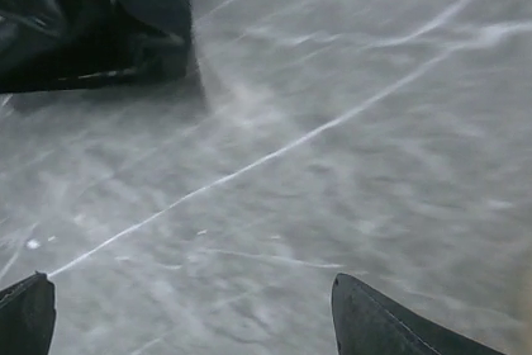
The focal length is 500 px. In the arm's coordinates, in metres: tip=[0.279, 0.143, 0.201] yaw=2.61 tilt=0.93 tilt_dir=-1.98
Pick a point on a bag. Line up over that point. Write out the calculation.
Bag: pixel (67, 38)
Spot straight below the gripper: (252, 266)
Gap right in the image ≈ -0.103 m
Gap up in the image ≈ 0.137 m
Image right, in the arm's axes = (cos(yaw), sin(yaw)) = (cos(2.61), sin(2.61)) = (-0.862, 0.507)
Image up, in the arm's axes = (-sin(yaw), cos(yaw)) = (-0.507, -0.862)
Move = gap right · image right + gap up · image up = -0.103 · (-0.862, 0.507) + 0.137 · (-0.507, -0.862) = (0.019, -0.170) m
Target = tip + move = (0.279, 0.143) + (0.019, -0.170) = (0.298, -0.027) m
Length of the move = √(0.019² + (-0.170)²) = 0.171 m
Already lined up (within 0.02 m)? 0.171 ≥ 0.02, so no
